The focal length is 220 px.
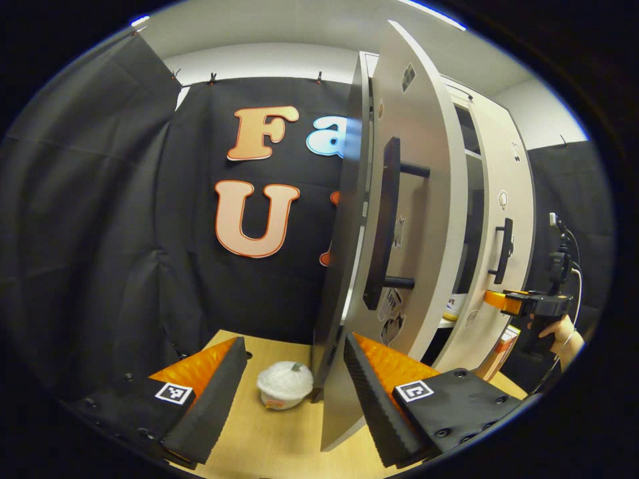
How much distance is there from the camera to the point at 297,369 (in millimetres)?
368

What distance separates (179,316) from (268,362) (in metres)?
0.47

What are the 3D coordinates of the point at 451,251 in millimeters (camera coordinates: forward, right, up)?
(128, 93, -9)

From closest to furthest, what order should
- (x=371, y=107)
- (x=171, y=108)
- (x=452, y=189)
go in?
(x=452, y=189) → (x=371, y=107) → (x=171, y=108)

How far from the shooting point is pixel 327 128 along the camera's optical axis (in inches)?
30.15

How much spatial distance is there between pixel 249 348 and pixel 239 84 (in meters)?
1.34

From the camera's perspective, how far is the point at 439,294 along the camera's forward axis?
13.0 centimetres

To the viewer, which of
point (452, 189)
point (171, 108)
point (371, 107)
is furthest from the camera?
point (171, 108)

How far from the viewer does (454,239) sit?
128mm

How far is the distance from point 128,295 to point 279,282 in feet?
1.91

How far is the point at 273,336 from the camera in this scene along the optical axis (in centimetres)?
81.5

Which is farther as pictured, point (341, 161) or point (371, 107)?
point (341, 161)

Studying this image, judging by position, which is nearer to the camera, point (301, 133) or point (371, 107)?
point (371, 107)

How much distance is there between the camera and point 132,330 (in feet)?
1.56

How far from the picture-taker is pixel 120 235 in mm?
469

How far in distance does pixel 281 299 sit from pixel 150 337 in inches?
23.36

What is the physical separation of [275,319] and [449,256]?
812 mm

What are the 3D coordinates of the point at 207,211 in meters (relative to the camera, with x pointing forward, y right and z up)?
(0.743, -0.435, 0.128)

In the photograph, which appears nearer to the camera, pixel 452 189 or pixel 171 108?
pixel 452 189

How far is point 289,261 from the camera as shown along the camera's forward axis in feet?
2.55

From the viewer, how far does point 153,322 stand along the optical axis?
23.42 inches

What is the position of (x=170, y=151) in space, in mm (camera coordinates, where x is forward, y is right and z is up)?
(638, -592, 418)

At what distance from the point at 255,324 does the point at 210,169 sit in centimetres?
75.2
